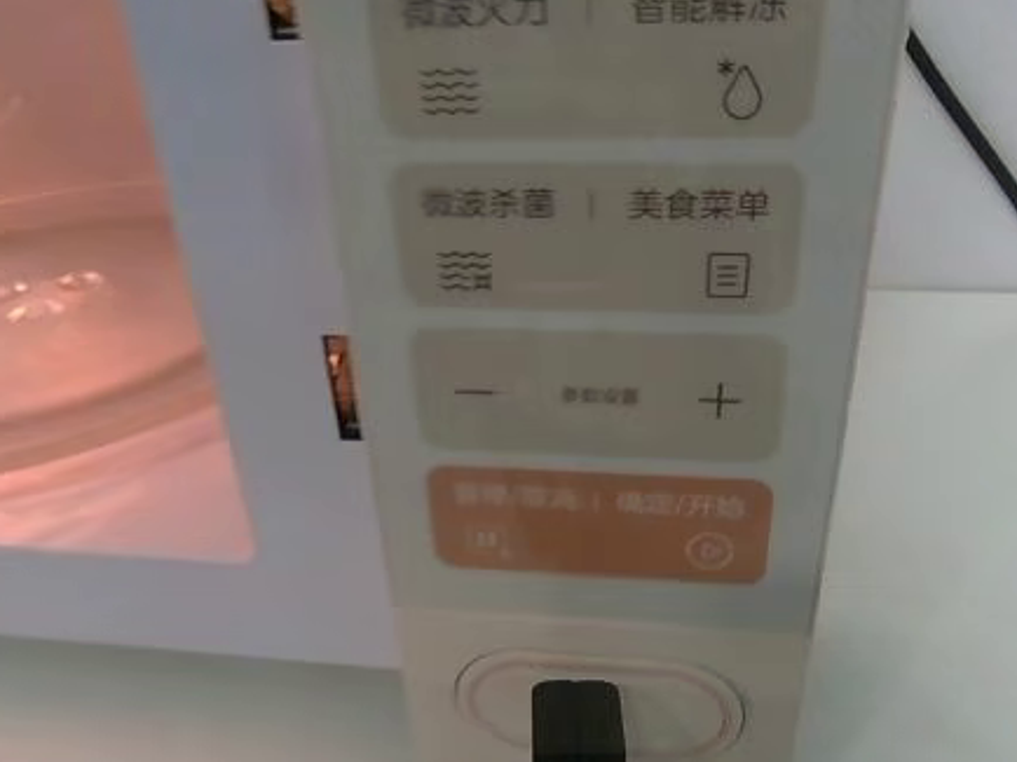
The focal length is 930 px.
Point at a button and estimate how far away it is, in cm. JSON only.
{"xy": [495, 392], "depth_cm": 14.8}
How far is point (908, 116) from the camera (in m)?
0.399
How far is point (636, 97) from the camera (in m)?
0.121
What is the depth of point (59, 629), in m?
0.239
